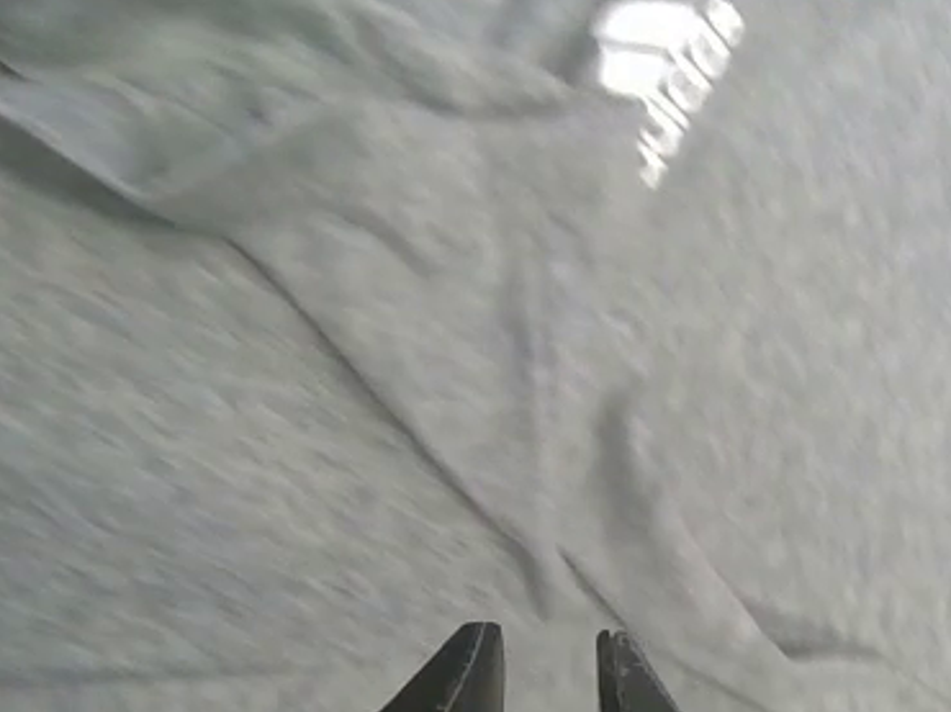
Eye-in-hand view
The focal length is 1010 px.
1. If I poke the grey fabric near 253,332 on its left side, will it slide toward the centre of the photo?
Yes
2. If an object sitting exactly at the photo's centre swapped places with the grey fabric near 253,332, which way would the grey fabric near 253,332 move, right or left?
Right
